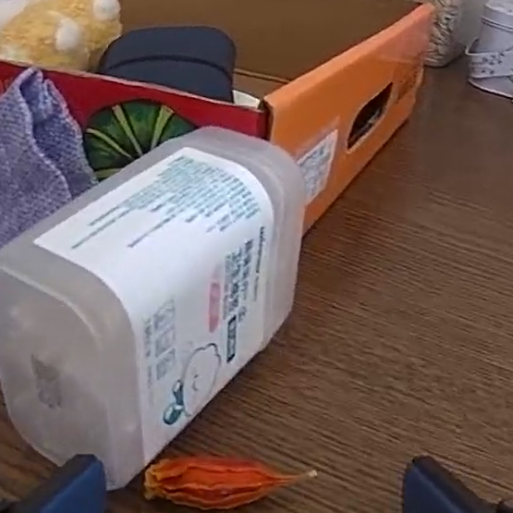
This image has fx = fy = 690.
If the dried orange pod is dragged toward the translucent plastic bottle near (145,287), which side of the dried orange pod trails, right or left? right
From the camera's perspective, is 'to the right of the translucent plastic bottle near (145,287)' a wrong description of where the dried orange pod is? no
